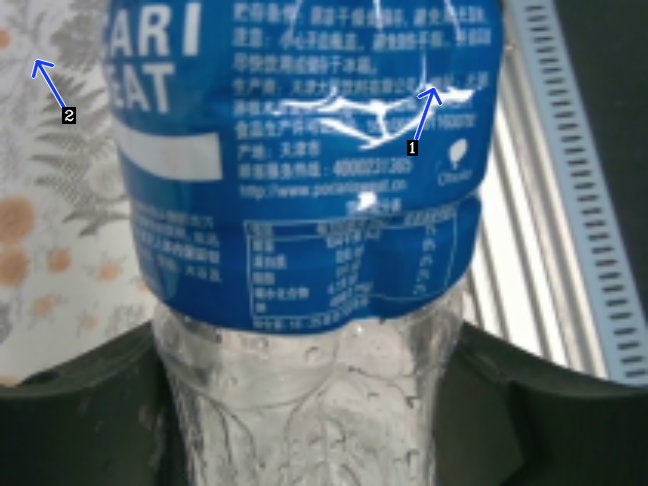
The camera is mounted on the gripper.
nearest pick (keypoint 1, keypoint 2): keypoint 1
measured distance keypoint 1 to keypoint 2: 0.450 m
